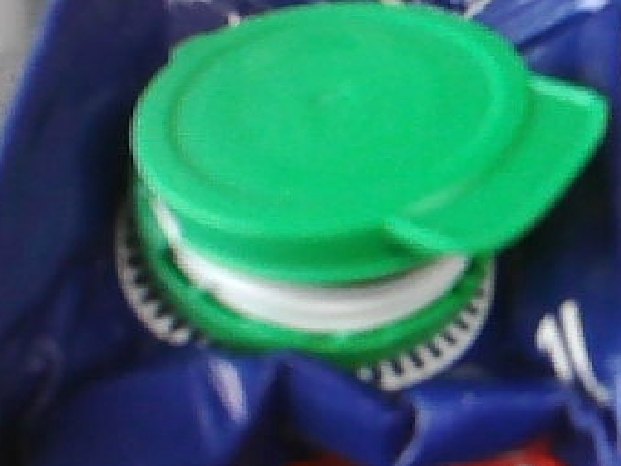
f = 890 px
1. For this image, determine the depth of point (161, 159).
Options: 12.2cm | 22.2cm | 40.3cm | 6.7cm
6.7cm
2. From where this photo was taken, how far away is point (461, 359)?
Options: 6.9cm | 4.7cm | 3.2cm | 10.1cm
6.9cm
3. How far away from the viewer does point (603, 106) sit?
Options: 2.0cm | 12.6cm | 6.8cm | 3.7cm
6.8cm
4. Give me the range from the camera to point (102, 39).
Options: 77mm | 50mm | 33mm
77mm
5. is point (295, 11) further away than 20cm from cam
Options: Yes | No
No
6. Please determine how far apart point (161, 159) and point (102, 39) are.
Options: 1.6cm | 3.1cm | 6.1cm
1.6cm
